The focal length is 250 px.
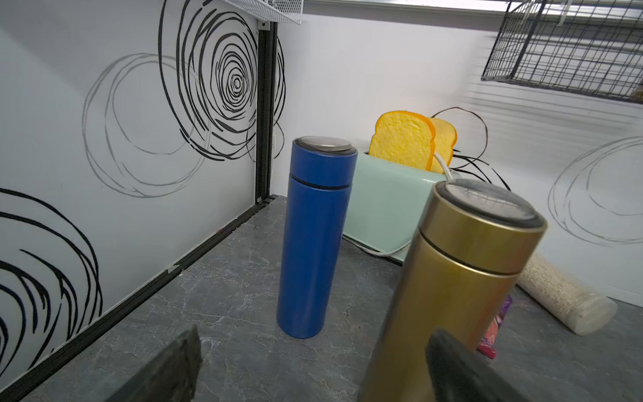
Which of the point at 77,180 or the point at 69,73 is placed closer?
the point at 69,73

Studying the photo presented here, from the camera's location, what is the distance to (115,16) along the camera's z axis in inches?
10.55

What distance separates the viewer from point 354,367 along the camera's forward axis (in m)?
0.283

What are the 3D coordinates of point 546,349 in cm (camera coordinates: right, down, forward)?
(31.1, 19.3, 35.1)

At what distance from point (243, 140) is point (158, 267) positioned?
29.4 cm

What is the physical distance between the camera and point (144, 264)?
377 mm

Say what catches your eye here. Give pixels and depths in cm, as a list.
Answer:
- blue thermos (316, 238): 24.2 cm
- gold thermos (446, 291): 15.4 cm

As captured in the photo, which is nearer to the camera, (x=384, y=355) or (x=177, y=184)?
(x=384, y=355)

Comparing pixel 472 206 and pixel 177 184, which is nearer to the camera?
pixel 472 206

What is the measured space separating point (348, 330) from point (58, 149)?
1.262 feet

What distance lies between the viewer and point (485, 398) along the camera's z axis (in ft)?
0.213

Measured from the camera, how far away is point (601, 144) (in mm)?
444

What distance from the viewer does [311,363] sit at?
0.915 feet

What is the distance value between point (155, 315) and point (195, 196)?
0.693 feet

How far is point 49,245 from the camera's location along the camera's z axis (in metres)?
0.257

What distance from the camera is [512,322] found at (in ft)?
1.264

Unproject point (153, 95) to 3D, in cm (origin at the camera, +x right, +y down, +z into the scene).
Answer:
(-23.4, -13.7, 33.1)

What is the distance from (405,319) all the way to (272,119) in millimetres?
532
